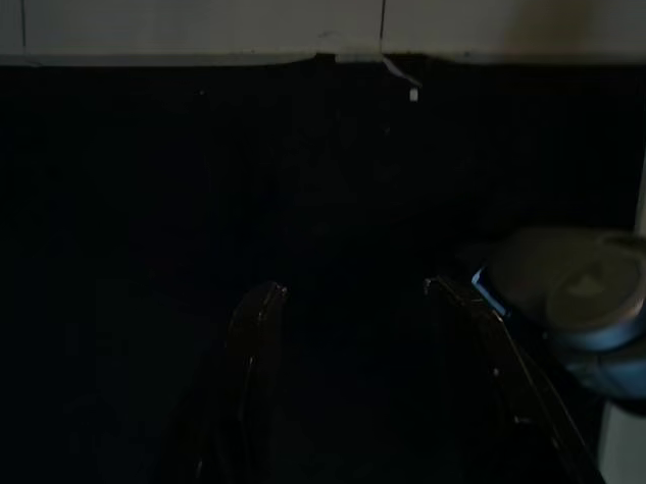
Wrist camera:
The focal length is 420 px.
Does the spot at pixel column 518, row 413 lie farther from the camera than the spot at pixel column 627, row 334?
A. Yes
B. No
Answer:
B.
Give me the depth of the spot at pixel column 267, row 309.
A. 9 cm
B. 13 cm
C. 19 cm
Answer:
A.
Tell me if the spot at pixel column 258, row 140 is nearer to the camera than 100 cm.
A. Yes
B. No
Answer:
A.
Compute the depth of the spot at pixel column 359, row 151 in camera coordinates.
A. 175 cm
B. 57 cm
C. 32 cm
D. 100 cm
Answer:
B.
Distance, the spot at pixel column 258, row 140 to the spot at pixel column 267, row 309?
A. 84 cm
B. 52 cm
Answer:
B.
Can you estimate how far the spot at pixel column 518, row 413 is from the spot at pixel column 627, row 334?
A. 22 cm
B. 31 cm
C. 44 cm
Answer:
A.
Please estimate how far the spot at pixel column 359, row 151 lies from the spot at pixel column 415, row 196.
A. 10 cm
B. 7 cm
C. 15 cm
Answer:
A.
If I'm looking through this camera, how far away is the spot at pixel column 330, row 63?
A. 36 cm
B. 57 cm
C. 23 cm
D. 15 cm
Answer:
B.
